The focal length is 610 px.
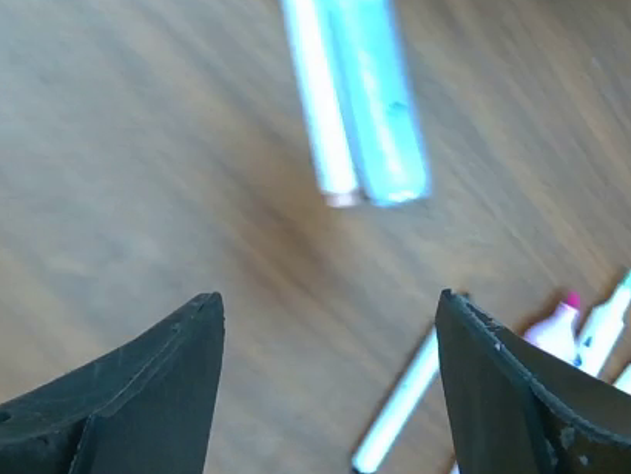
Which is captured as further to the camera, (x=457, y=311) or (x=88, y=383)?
(x=457, y=311)

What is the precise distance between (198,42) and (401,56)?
7.6 cm

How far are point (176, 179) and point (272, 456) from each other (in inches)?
4.71

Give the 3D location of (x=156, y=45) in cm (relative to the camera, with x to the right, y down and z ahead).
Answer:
(-5.8, -7.0, 22.3)

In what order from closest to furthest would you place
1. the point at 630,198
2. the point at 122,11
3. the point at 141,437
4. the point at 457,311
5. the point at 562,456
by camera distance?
the point at 562,456, the point at 141,437, the point at 457,311, the point at 122,11, the point at 630,198

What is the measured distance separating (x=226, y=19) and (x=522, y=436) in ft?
0.614

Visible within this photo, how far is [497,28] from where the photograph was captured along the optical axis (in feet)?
0.751

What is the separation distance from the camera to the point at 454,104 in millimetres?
233

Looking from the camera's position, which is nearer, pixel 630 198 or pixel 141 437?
pixel 141 437

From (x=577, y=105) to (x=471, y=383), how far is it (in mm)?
166

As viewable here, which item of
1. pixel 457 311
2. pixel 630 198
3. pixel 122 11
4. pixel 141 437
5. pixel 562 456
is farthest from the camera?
pixel 630 198

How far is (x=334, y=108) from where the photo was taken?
0.221m

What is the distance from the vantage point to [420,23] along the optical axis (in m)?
0.227

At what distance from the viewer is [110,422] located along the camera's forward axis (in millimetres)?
77

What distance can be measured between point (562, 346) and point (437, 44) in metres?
0.129

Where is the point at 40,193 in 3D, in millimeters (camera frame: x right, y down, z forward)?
(-103, -16, 229)

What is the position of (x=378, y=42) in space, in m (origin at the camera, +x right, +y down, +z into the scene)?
(0.022, -0.068, 0.212)

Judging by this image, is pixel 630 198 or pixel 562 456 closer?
pixel 562 456

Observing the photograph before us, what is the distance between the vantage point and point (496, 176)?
0.239 meters

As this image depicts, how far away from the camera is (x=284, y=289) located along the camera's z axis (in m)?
0.241

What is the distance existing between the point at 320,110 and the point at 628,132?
4.94 inches

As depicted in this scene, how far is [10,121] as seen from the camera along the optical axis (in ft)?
0.735

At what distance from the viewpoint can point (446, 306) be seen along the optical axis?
139 millimetres
